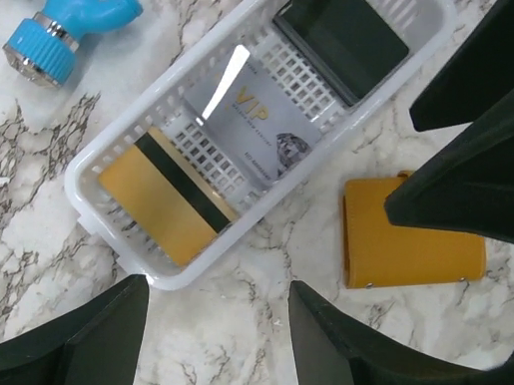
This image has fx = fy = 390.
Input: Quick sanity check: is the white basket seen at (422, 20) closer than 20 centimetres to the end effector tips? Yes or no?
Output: no
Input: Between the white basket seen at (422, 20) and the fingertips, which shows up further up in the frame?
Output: the white basket seen at (422, 20)
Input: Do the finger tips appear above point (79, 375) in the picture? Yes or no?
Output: yes
